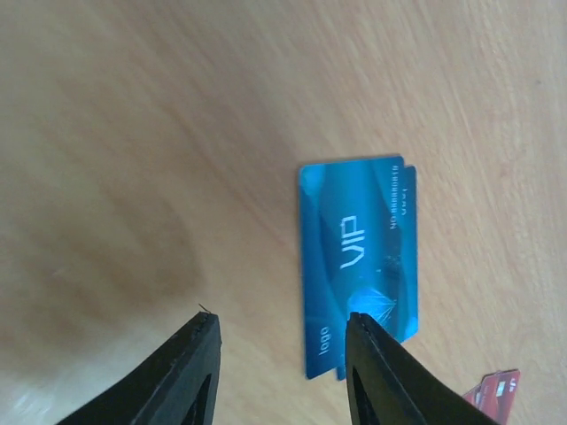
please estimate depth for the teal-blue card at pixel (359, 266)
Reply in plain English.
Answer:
From where the picture was taken, the teal-blue card at pixel (359, 266) is about 0.143 m away.
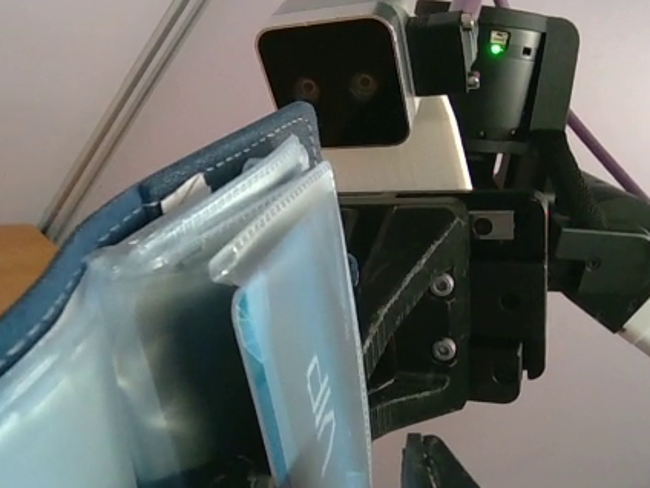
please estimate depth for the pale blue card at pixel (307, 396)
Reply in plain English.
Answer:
From where the picture was taken, the pale blue card at pixel (307, 396) is about 0.088 m away.
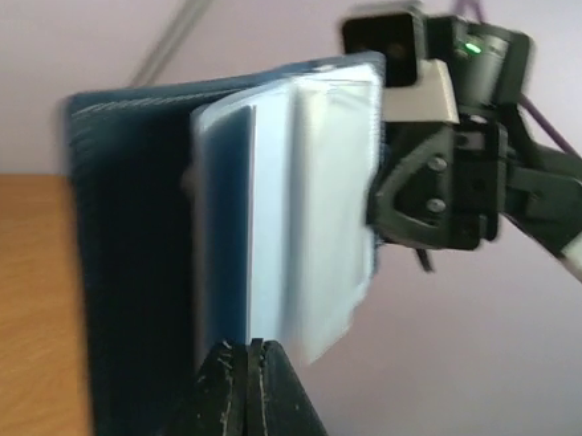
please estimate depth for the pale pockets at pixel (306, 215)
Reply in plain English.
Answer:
From where the picture was taken, the pale pockets at pixel (306, 215) is about 0.168 m away.
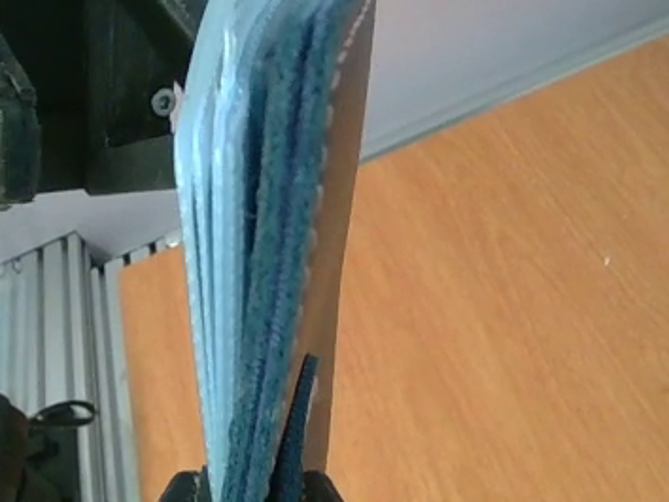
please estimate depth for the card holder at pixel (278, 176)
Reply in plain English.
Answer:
From where the picture was taken, the card holder at pixel (278, 176) is about 0.065 m away.
